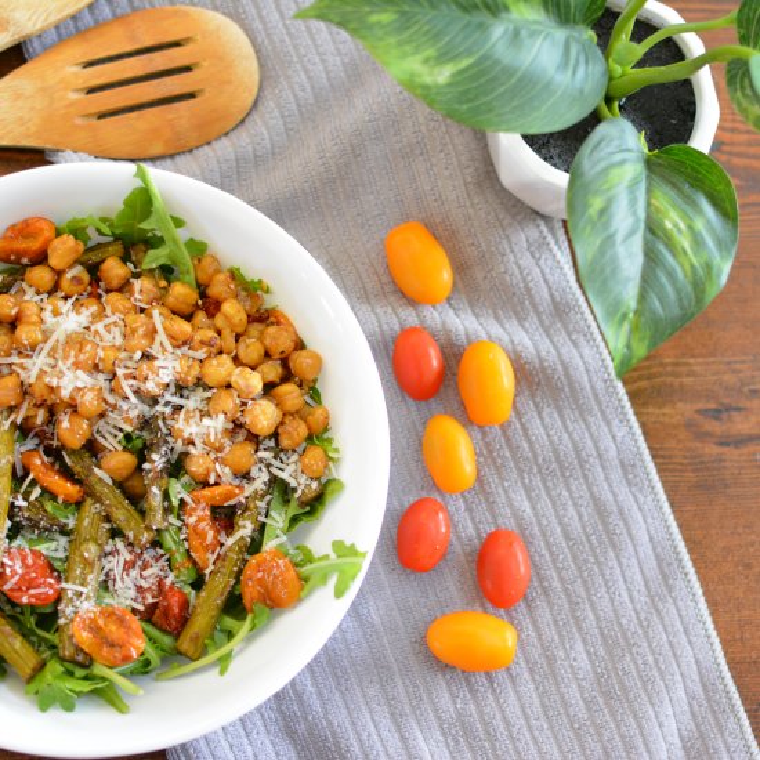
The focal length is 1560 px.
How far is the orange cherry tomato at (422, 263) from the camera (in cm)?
58.7
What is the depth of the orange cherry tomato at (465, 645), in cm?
57.7
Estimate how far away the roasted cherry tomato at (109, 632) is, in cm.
50.7
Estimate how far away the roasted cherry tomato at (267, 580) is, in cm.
51.9
